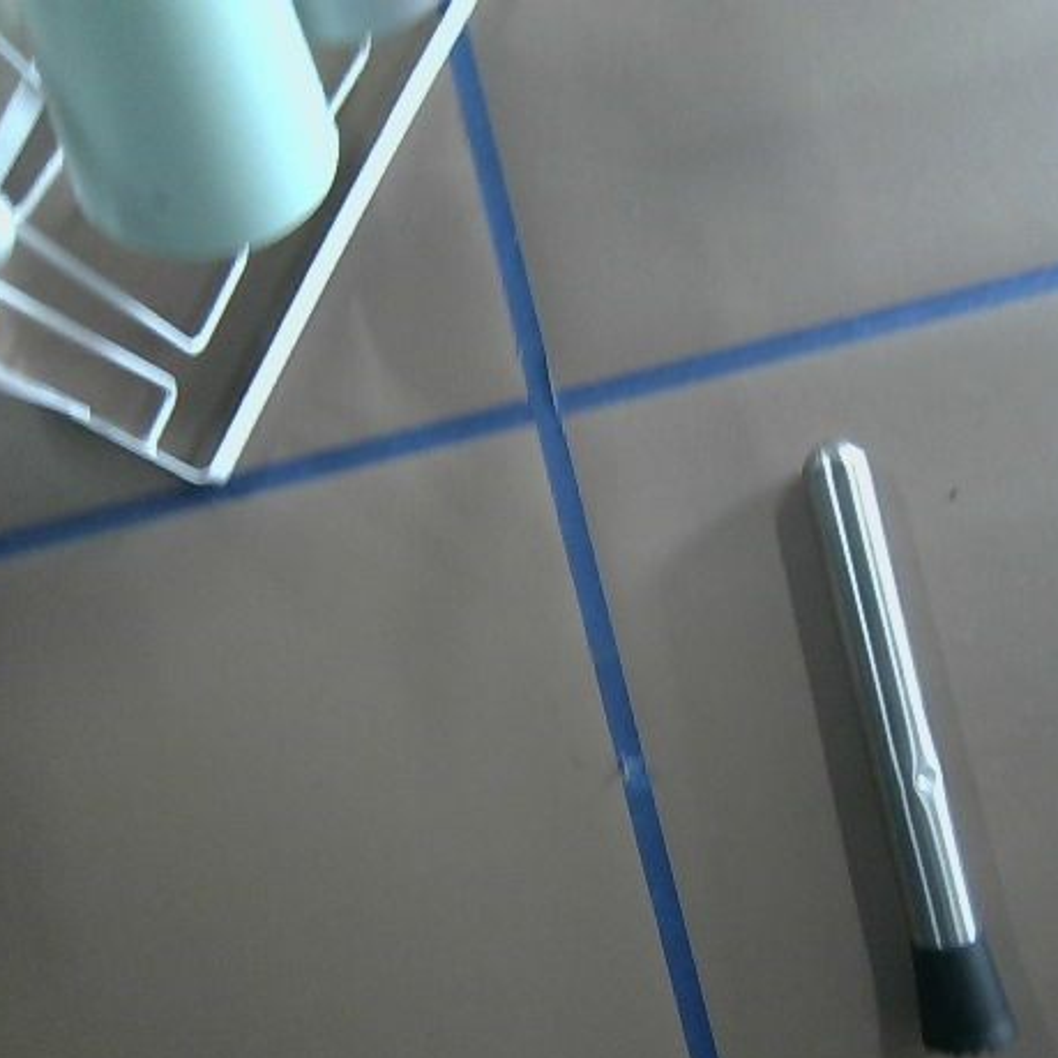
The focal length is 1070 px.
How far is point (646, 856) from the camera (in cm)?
38.6
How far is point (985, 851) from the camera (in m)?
0.383
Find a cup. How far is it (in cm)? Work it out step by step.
Pixel: (187, 114)
Edges: (56, 130), (335, 130)
Span in pixels = 335 - 56 = 279 px
True span ~ 7.2 cm
Depth = focal length * true span / span in pixels = 1070 * 7.2 / 279 = 27.6 cm
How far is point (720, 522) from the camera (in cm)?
39.0
